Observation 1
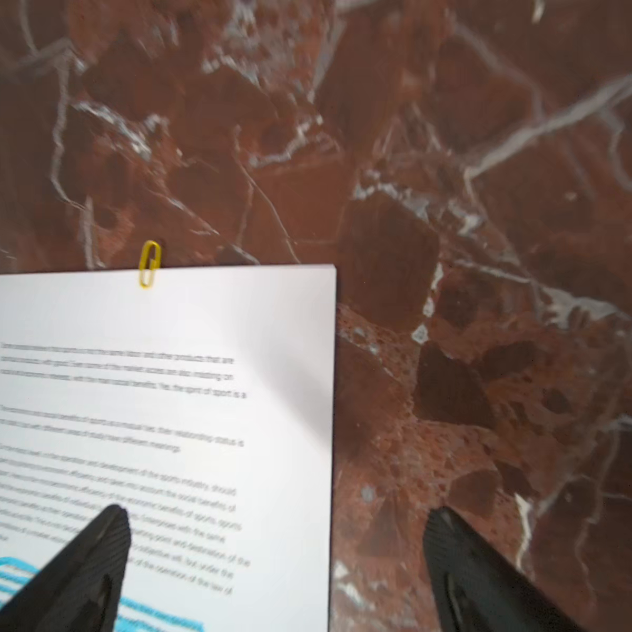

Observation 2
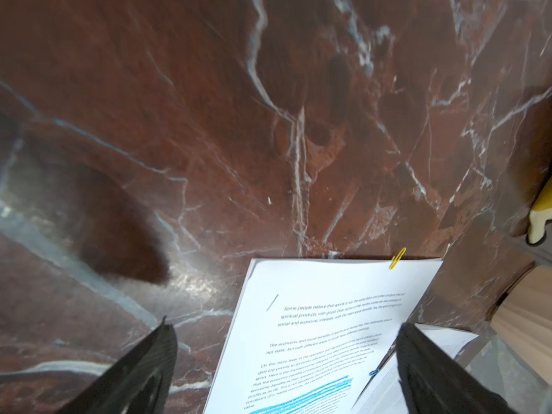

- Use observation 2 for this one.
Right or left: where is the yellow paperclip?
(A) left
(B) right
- B
